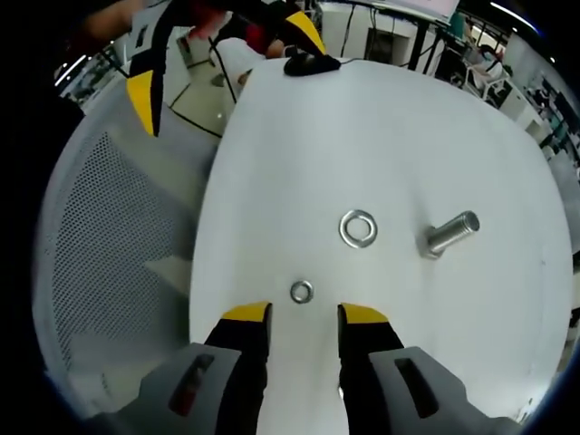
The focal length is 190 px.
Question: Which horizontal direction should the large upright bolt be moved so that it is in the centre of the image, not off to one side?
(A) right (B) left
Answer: B

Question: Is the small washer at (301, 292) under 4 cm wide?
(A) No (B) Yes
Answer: B

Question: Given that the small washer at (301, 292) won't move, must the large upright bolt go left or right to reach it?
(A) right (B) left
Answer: B

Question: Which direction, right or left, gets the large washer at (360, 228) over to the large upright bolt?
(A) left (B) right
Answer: B

